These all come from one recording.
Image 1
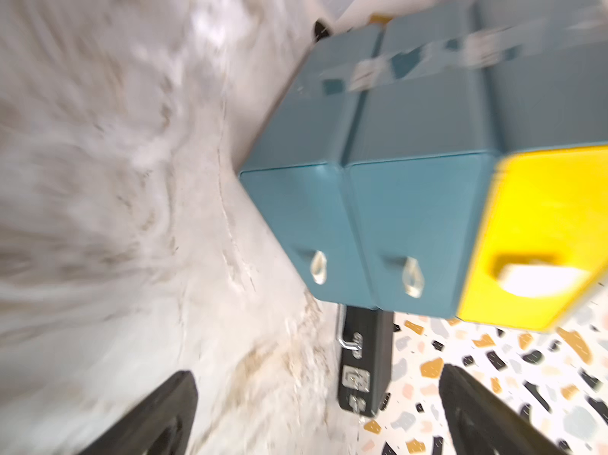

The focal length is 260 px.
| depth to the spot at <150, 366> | 12.4 cm |
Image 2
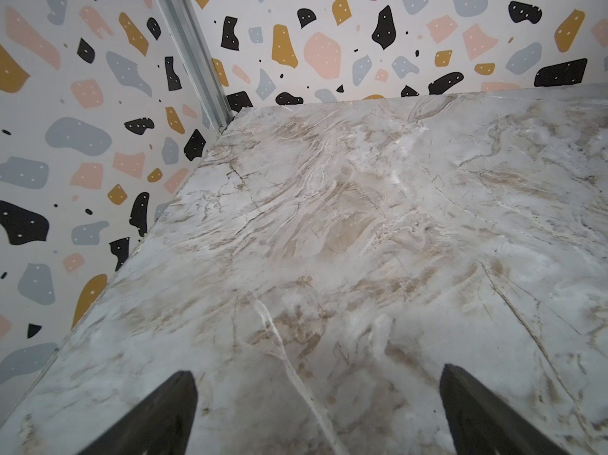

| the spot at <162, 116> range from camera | 39.8 cm |
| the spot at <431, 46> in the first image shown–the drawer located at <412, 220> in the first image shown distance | 12.3 cm |
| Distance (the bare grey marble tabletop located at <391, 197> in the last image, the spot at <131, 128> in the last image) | 34.6 cm |
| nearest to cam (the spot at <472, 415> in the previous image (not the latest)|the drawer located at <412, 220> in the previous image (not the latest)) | the spot at <472, 415> in the previous image (not the latest) |
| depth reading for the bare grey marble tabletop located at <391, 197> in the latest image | 25.6 cm |
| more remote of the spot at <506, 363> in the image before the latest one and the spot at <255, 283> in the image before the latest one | the spot at <506, 363> in the image before the latest one |
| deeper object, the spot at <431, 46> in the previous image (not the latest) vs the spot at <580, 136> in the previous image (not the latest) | the spot at <431, 46> in the previous image (not the latest) |
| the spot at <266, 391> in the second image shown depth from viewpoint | 16.3 cm |
